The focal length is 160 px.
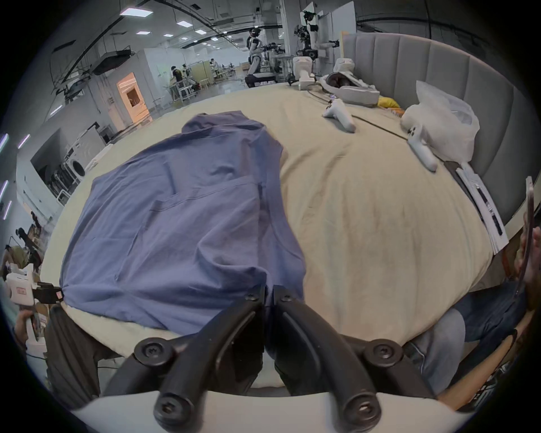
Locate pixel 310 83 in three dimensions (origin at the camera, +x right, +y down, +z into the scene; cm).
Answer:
(17.9, -60.6, 55.1)

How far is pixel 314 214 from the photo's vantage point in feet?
0.582

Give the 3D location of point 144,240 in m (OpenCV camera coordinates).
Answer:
(-0.173, 0.032, 0.175)

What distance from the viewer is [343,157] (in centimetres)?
23.5

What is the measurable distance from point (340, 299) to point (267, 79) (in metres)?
4.006

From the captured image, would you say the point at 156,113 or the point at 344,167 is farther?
the point at 156,113

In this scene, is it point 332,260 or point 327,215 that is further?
point 327,215

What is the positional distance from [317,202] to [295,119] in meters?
0.266

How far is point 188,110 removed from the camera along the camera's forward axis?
2.055 ft

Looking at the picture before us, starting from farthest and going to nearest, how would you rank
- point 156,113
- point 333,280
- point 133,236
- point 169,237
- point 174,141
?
point 156,113 → point 174,141 → point 133,236 → point 169,237 → point 333,280

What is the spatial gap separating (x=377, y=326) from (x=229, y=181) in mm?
237

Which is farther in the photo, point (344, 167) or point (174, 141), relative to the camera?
point (174, 141)

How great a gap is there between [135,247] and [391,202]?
1.170 feet

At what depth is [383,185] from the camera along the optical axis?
19.2 cm

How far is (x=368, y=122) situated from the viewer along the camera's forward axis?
317mm

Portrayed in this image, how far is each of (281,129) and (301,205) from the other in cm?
21.5

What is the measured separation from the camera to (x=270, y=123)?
1.117 ft

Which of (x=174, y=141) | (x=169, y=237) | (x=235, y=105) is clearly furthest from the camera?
(x=235, y=105)

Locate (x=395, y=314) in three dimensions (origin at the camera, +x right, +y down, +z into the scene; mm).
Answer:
(118, 92, 102)

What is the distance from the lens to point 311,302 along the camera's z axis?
125mm

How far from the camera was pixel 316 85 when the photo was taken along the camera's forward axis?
55.4cm

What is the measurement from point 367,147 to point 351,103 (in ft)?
1.015

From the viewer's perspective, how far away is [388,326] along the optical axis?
0.097 meters
